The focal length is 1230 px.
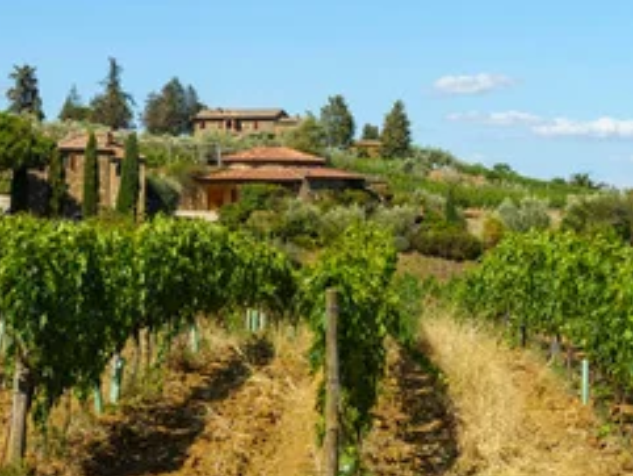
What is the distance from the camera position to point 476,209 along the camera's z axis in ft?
224

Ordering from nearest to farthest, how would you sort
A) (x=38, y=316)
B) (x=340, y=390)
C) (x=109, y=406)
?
(x=340, y=390) < (x=38, y=316) < (x=109, y=406)

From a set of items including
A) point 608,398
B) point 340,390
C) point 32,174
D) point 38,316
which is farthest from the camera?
point 32,174

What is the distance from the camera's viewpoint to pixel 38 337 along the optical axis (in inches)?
402

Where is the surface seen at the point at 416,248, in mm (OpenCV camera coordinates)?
(4027, 427, 50191)

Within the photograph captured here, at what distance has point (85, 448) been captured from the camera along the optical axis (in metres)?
10.9

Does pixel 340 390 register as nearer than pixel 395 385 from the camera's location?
Yes

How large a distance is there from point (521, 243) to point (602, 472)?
1115cm

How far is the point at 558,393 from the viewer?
16.2 meters

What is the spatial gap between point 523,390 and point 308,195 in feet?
148

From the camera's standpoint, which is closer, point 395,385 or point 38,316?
point 38,316

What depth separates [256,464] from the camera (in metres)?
10.9

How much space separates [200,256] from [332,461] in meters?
9.42

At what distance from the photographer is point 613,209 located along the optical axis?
187 ft

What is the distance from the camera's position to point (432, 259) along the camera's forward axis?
160ft

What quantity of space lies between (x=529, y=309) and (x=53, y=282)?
10812mm

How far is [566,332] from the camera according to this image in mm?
17035

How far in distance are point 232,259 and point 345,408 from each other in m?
10.2

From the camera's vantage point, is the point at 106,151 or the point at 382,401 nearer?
the point at 382,401

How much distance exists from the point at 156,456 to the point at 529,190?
2749 inches

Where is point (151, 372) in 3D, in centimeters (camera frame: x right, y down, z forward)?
(-193, 157, 1425)

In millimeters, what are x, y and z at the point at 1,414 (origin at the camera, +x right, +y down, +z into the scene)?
(-3172, 1773, 12198)

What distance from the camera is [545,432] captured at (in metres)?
13.0
